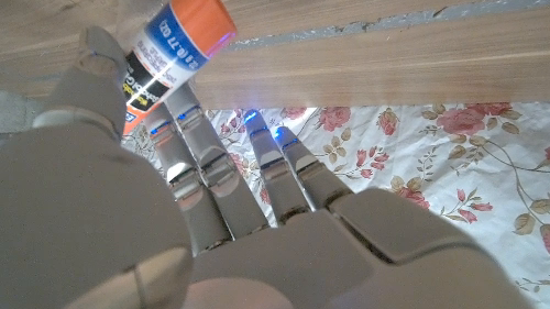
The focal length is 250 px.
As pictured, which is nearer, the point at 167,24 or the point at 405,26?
the point at 167,24

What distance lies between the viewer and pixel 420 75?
14.24 inches

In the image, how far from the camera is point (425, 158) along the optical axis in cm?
44.9

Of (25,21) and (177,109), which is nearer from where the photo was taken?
(177,109)

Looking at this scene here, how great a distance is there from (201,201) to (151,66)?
2.24 inches

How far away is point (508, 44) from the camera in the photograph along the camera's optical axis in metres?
0.282

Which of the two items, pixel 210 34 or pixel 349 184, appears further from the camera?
pixel 349 184

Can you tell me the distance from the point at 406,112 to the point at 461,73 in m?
0.134

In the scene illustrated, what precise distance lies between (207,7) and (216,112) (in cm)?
55.7

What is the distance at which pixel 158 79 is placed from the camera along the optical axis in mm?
103

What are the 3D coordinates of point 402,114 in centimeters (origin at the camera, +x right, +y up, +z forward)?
(22.7, 6.4, 48.1)

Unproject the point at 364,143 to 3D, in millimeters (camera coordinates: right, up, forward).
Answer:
(166, 17, 491)

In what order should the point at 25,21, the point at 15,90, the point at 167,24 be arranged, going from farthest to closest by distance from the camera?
the point at 15,90 > the point at 25,21 > the point at 167,24

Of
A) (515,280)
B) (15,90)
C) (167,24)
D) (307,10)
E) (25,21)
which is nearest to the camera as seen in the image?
(167,24)

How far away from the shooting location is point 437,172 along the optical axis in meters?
0.437

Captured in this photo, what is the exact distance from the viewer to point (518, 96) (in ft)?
1.338

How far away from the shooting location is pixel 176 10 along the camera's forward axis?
93mm

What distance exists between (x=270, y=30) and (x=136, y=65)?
0.203 m

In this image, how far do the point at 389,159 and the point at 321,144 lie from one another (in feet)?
0.414

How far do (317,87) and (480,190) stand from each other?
28.9 centimetres

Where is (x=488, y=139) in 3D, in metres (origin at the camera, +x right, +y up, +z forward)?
(0.331, 0.020, 0.427)

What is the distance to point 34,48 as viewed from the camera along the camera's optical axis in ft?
1.161

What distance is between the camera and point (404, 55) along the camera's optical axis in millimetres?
315
